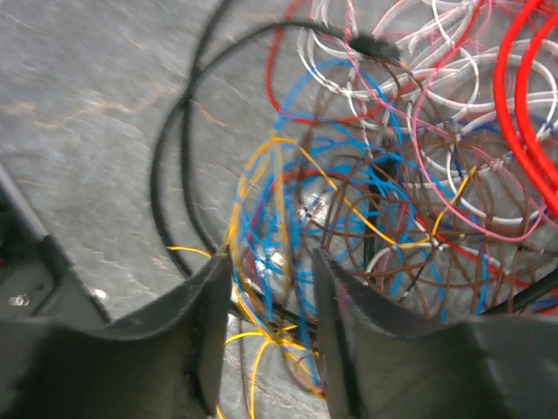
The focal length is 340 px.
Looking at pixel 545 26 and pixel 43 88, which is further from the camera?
pixel 43 88

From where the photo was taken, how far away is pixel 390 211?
0.718 ft

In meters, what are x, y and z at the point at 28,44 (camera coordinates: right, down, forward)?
(-0.273, -0.181, 0.369)

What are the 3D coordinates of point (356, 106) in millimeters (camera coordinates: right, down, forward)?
(55, -73, 240)

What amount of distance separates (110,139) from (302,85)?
18.4cm

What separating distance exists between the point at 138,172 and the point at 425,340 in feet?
0.98

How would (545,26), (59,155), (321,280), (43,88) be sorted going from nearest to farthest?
(321,280)
(545,26)
(59,155)
(43,88)

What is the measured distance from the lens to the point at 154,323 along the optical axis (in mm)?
72

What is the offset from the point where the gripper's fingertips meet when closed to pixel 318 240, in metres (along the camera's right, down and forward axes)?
(0.030, 0.000, 0.085)

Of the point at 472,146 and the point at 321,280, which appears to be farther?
the point at 472,146

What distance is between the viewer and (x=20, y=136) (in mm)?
351

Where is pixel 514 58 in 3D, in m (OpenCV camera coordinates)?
(0.148, -0.094, 0.210)

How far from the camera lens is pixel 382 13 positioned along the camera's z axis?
0.25 meters

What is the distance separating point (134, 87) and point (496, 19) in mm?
289

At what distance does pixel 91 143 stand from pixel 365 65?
0.25m

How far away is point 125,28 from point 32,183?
0.18 meters

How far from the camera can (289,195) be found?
0.812ft

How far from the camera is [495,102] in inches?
7.65

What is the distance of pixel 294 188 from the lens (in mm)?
247

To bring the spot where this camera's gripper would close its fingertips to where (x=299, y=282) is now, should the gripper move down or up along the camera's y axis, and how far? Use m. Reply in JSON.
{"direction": "down", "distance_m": 0.029}

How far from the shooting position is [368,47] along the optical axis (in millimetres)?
230

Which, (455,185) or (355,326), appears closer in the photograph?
(355,326)

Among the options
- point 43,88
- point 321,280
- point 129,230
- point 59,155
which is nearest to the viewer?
point 321,280

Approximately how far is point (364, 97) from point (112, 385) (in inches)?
9.35

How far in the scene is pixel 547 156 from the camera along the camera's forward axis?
17.7 centimetres

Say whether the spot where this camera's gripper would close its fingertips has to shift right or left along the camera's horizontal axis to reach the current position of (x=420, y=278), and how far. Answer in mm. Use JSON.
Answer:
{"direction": "right", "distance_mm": 90}

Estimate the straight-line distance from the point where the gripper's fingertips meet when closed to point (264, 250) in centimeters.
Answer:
9.8
